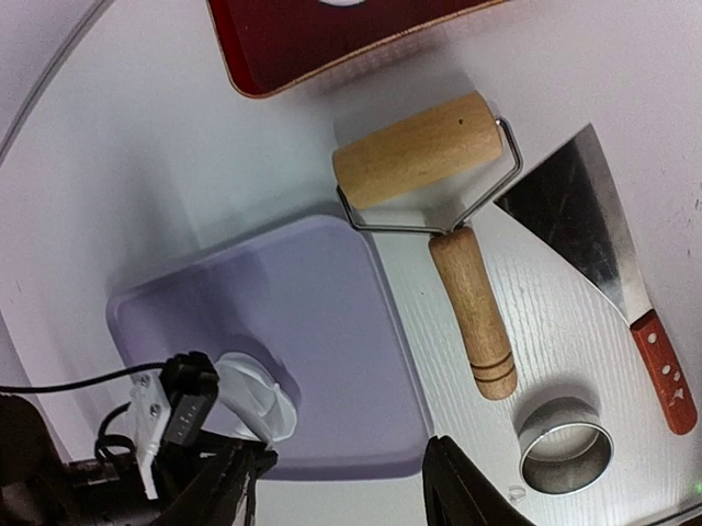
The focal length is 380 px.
If the gripper moved sideways into the red handle @ (649, 334), which side of the gripper, right or left, would lead into the contact, as the camera sees it? Format: JSON
=> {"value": "right"}
Tapping the wooden roller @ (452, 137) on its left side as the camera sees it: will that move the wooden roller @ (452, 137) away from the red handle @ (649, 334)? Format: JSON
=> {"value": "no"}
Suppose a gust pushed the metal scraper @ (566, 202) leftward in the camera's view. Would that bring it nearer to the wooden roller @ (452, 137) side to side? Format: JSON
=> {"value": "yes"}
Looking at a transparency of this image from the side where it reads correctly, is the metal scraper @ (566, 202) to the right or left? Format: JSON
=> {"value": "right"}
